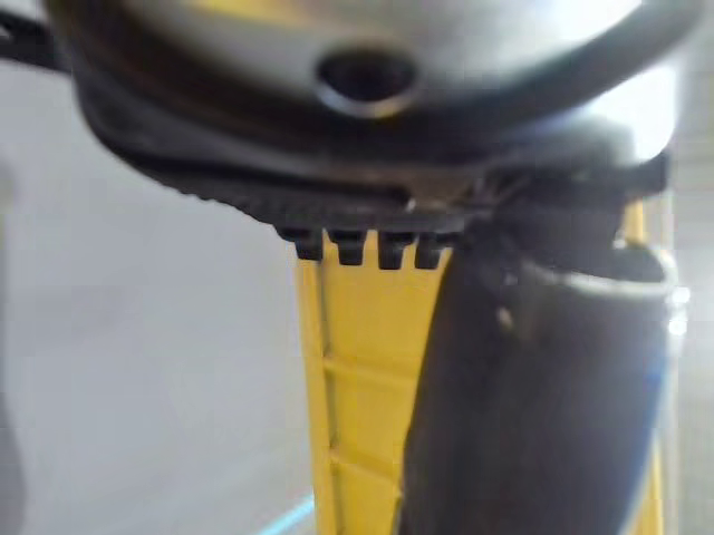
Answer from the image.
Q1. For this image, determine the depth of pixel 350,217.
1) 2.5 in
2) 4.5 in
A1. 1

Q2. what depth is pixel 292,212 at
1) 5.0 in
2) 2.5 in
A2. 2

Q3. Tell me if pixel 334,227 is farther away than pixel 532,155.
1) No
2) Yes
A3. 2

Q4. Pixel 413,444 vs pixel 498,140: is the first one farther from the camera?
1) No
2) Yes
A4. 2

